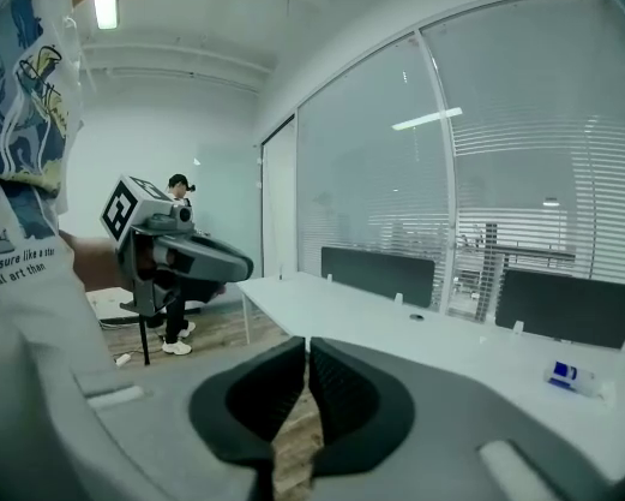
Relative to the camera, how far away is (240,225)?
92.03 inches

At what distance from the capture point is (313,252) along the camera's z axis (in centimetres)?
150.2

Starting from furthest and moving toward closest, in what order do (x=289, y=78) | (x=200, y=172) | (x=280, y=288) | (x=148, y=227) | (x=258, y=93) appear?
(x=258, y=93)
(x=200, y=172)
(x=289, y=78)
(x=280, y=288)
(x=148, y=227)

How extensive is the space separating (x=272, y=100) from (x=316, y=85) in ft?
3.244

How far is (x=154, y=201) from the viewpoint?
6.25 inches

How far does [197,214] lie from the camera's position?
6.695ft

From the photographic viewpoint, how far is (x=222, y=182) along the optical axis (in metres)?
2.191

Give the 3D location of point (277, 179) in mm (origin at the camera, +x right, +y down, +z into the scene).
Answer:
(-409, -836, 2025)

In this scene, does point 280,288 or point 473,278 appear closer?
point 473,278

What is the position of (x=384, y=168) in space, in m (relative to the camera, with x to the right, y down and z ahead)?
(0.415, -0.466, 0.947)

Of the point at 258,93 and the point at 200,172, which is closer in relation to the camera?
the point at 200,172

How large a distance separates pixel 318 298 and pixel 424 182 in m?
0.838

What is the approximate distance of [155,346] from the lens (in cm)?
137.1

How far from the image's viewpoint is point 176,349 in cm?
137.3

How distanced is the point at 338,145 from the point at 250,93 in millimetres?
2425

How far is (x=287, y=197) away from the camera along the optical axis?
1847 millimetres

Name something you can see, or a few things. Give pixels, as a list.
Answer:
- blinds (595, 168)

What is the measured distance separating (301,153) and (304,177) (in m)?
0.249
